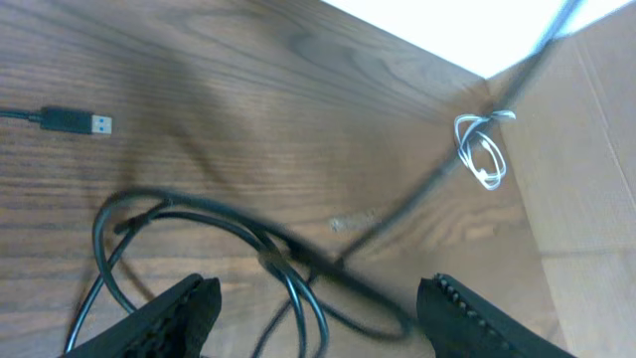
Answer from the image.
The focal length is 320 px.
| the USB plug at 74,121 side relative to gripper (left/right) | left |
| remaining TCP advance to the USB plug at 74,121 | 146 millimetres |
